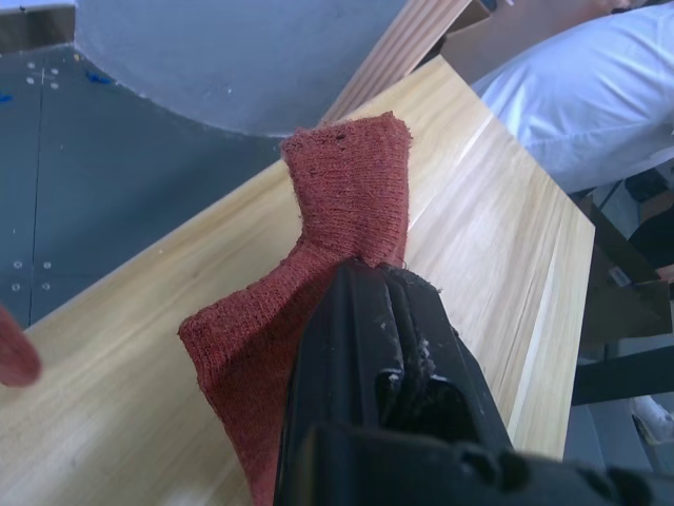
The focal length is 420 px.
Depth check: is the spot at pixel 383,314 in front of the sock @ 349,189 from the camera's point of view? yes
